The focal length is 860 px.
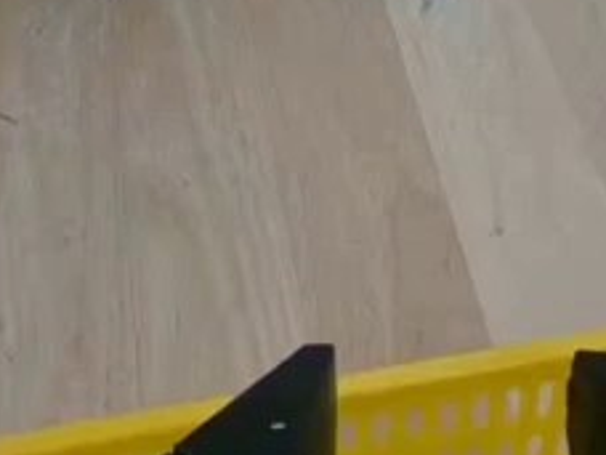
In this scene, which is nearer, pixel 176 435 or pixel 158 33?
pixel 176 435

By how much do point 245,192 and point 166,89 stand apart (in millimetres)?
50

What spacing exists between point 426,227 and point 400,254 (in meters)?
0.012

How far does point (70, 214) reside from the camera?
0.864 feet

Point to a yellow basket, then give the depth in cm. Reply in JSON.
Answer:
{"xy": [389, 453], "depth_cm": 18.8}

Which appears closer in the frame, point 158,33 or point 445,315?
point 445,315

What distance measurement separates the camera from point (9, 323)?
24.7 cm

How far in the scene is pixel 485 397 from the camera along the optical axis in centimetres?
17.6

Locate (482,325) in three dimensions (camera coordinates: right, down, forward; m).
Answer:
(0.049, 0.027, 0.232)

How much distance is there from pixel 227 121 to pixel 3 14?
96 millimetres

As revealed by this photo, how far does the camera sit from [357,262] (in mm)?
246

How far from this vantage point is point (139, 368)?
9.28 inches

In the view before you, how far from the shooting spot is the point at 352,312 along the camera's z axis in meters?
0.238

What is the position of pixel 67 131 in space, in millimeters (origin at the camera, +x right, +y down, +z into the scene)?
(-74, -30, 280)

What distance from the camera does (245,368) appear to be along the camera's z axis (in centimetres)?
23.3

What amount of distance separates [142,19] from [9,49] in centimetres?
4.6

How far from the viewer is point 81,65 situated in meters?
0.294

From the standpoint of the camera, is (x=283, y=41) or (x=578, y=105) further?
(x=283, y=41)
